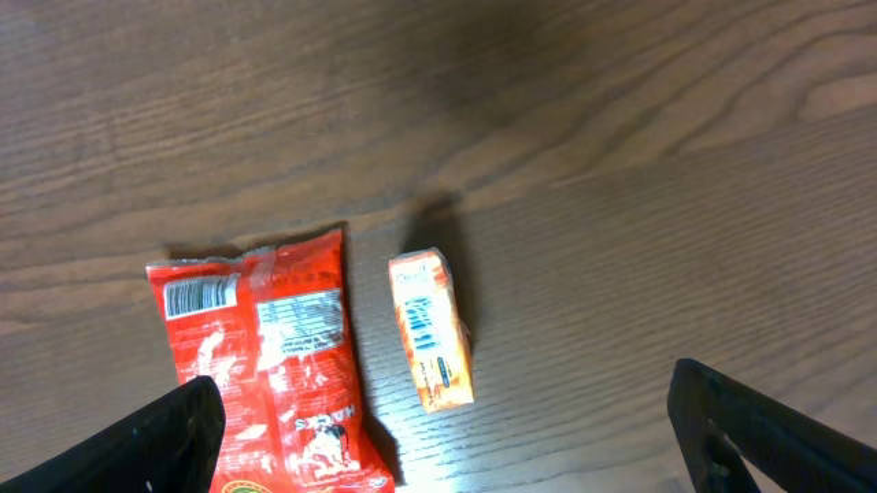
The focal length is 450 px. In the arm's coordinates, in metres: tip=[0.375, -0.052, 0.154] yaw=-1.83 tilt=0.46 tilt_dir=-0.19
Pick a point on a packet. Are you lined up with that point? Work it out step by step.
Packet: at (428, 319)
Where the gripper would land: (443, 326)
Error right in the picture ≈ -0.007 m
Error up in the picture ≈ 0.003 m
Picture right, in the arm's axes = (cos(yaw), sin(yaw)) = (cos(-1.83), sin(-1.83)) = (-0.256, -0.967)
Picture up, in the arm's axes = (-sin(yaw), cos(yaw)) = (0.967, -0.256)
Move = error right × picture right + error up × picture up = -0.007 × (-0.256, -0.967) + 0.003 × (0.967, -0.256) = (0.005, 0.006) m
New position = tip + move = (0.375, -0.052) + (0.005, 0.006) = (0.380, -0.046) m
Distance to move = √(0.005² + 0.006²) = 0.008 m
Lined up (within 0.02 m)? 0.008 < 0.02, so yes
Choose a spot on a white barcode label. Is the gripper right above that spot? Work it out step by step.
White barcode label: at (199, 295)
Where the gripper would land: (443, 326)
Error right in the picture ≈ -0.130 m
Error up in the picture ≈ 0.012 m
Picture right, in the arm's axes = (cos(yaw), sin(yaw)) = (cos(-1.83), sin(-1.83)) = (-0.256, -0.967)
Picture up, in the arm's axes = (-sin(yaw), cos(yaw)) = (0.967, -0.256)
Move = error right × picture right + error up × picture up = -0.130 × (-0.256, -0.967) + 0.012 × (0.967, -0.256) = (0.045, 0.123) m
New position = tip + move = (0.375, -0.052) + (0.045, 0.123) = (0.420, 0.071) m
Distance to move = √(0.045² + 0.123²) = 0.131 m
Lined up (within 0.02 m)? 0.131 ≥ 0.02, so no
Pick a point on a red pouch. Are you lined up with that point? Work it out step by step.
Red pouch: at (251, 307)
Where the gripper would land: (443, 326)
Error right in the picture ≈ -0.101 m
Error up in the picture ≈ 0.006 m
Picture right, in the arm's axes = (cos(yaw), sin(yaw)) = (cos(-1.83), sin(-1.83)) = (-0.256, -0.967)
Picture up, in the arm's axes = (-sin(yaw), cos(yaw)) = (0.967, -0.256)
Move = error right × picture right + error up × picture up = -0.101 × (-0.256, -0.967) + 0.006 × (0.967, -0.256) = (0.032, 0.096) m
New position = tip + move = (0.375, -0.052) + (0.032, 0.096) = (0.407, 0.044) m
Distance to move = √(0.032² + 0.096²) = 0.101 m
Lined up (within 0.02 m)? 0.101 ≥ 0.02, so no
